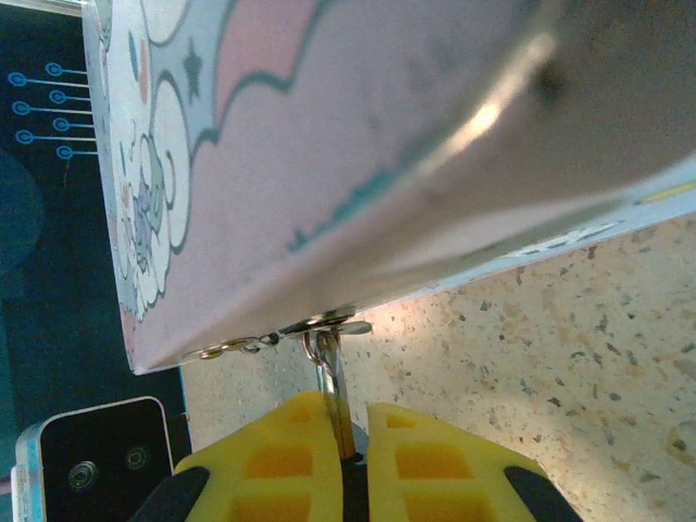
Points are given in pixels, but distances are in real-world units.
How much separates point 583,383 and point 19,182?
0.636 meters

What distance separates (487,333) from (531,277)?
20mm

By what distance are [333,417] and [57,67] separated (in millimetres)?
673

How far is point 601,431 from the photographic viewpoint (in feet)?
0.279

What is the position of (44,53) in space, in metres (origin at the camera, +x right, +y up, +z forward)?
(-0.398, 0.276, 0.549)

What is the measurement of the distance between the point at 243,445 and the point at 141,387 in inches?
21.91

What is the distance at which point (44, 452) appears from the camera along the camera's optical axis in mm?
143

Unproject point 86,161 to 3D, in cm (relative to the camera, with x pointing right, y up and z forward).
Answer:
(-34.7, 13.7, 55.7)

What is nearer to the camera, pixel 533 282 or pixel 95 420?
pixel 533 282

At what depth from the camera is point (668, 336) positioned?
0.073 m

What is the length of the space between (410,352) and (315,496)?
81 mm

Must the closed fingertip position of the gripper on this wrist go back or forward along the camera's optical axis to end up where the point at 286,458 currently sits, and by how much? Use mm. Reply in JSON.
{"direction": "back", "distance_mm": 22}

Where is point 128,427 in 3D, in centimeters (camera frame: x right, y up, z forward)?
(-8.2, -6.1, 15.8)

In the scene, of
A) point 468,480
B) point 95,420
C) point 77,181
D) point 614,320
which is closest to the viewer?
point 468,480

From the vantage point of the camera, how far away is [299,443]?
0.234 ft

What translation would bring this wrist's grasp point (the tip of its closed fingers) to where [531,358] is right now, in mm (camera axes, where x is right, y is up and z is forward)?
(40, 13, 4)

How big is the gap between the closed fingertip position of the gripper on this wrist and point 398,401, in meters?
0.053

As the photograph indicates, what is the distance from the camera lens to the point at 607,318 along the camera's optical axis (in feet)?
0.268

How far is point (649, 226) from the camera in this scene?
0.073 metres

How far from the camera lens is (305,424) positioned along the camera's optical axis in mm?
78

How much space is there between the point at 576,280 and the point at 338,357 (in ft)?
0.167

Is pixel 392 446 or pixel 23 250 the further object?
pixel 23 250

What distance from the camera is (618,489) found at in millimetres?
83

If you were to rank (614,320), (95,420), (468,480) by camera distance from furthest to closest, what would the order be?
(95,420) → (614,320) → (468,480)

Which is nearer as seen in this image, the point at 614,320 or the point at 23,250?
the point at 614,320

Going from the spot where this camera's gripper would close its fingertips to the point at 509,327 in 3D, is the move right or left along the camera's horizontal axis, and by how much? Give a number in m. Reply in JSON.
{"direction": "right", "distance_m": 0.037}

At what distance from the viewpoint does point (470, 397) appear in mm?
114
